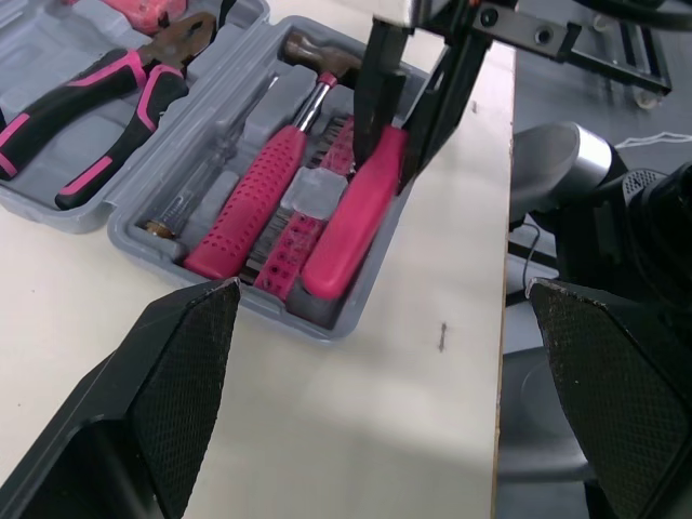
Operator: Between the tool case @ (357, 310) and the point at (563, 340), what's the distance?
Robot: approximately 0.112 meters
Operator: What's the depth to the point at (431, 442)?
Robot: approximately 0.189 meters
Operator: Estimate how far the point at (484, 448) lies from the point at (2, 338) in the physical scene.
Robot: approximately 0.210 meters
